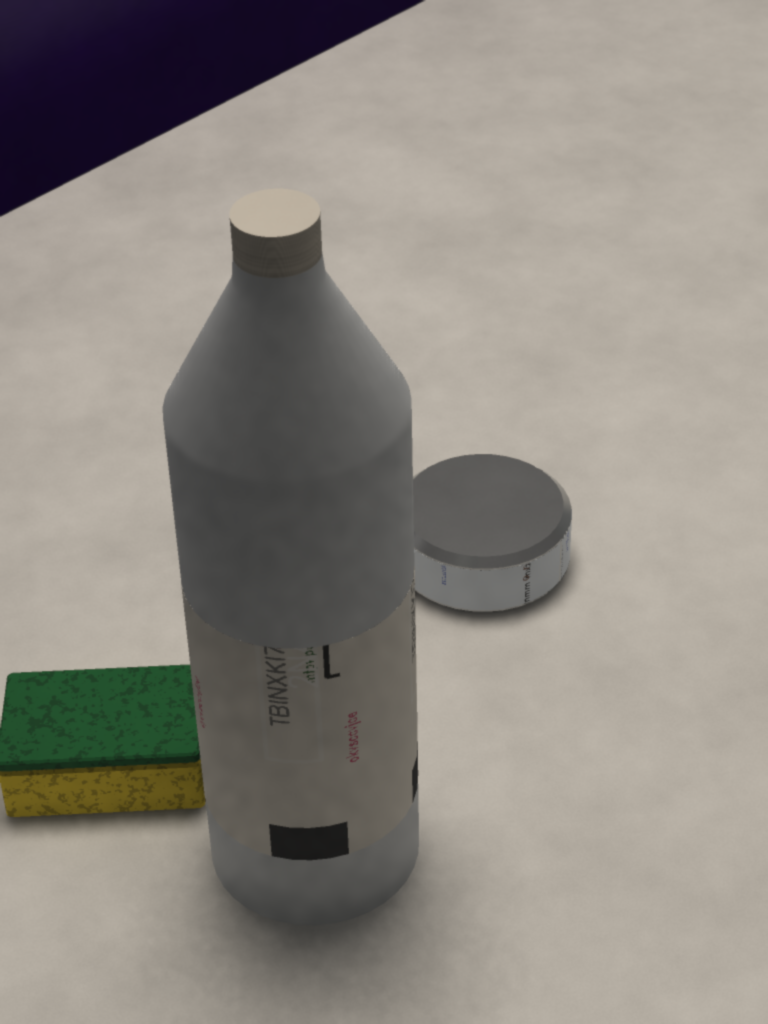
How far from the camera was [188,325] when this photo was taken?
47.08 inches

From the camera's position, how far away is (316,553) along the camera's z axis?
0.738 meters

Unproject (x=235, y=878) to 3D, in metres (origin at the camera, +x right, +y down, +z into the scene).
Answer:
(-0.061, 0.150, 0.866)

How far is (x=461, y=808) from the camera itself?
0.912 m

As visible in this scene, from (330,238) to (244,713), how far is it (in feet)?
1.725

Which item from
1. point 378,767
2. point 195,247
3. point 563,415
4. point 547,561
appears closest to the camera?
point 378,767

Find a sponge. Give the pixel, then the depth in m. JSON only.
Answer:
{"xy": [100, 741], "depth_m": 0.898}

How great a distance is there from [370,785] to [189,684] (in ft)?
0.431

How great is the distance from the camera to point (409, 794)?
85.4 centimetres

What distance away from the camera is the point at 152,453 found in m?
1.107

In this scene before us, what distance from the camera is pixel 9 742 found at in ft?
2.949

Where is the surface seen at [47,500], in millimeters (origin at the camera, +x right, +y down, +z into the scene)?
(-171, -6, 1079)

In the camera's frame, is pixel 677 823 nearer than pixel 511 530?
Yes

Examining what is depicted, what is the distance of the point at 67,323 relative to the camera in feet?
3.937

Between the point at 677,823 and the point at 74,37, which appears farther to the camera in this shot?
the point at 74,37

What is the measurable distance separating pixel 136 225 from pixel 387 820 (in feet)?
1.792

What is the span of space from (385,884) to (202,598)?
0.168 meters

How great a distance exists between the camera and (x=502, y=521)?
100.4 cm
